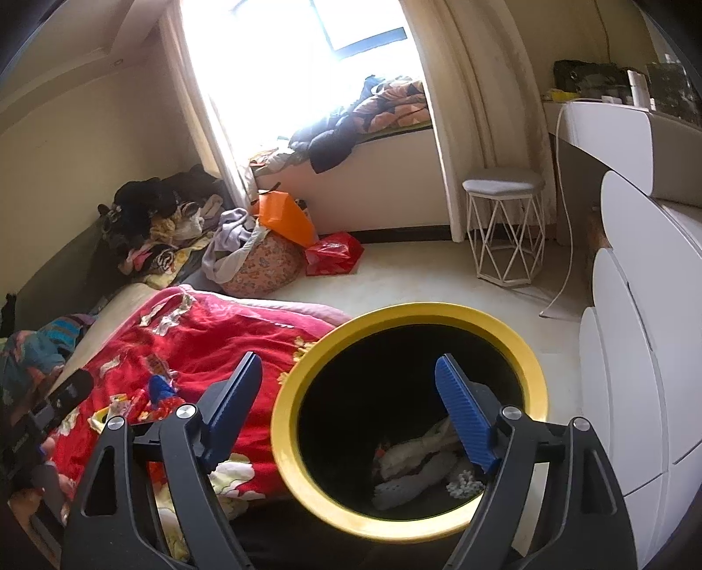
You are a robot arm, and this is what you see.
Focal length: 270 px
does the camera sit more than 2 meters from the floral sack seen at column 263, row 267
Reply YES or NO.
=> NO.
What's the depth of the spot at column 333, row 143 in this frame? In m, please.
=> The camera is 1.336 meters from the spot at column 333, row 143.
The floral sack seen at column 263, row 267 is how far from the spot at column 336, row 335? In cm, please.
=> 131.8 centimeters
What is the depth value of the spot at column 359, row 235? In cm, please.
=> Depth: 175.4 centimeters.
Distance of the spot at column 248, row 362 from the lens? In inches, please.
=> Close to 4.3 inches.
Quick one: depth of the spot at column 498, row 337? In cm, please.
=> I'd say 25.3 centimeters.
